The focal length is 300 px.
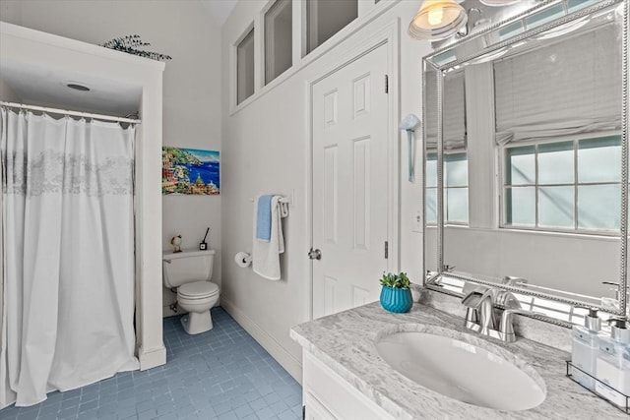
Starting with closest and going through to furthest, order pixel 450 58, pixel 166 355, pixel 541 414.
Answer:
pixel 541 414
pixel 450 58
pixel 166 355

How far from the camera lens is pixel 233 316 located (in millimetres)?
3193

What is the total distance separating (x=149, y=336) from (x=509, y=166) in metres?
2.54

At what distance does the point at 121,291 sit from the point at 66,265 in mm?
399

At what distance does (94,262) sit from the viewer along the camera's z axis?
2.19 m

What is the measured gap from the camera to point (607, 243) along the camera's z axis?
2.68 feet

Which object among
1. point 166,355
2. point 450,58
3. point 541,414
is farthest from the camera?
point 166,355

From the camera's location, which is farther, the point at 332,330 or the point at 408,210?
the point at 408,210

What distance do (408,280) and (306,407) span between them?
1.91 ft

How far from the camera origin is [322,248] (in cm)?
194

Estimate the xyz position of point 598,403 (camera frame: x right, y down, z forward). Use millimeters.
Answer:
(591, 405, 629)

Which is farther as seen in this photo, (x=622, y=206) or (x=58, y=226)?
(x=58, y=226)

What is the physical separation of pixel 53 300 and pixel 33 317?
141 millimetres

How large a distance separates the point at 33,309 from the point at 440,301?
8.15 ft

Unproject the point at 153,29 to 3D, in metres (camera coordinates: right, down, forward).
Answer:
(-1.66, -1.86, 3.09)

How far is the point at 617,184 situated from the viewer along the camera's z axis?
0.80 metres

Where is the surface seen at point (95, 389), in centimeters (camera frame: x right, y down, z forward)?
(-148, 121, 204)

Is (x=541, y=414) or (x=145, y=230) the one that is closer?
(x=541, y=414)

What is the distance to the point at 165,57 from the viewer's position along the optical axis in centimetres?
287

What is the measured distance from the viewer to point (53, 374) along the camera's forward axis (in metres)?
2.05

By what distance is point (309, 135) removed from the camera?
6.57 ft

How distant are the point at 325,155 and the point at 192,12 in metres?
2.71

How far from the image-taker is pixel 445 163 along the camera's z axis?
1.22 meters
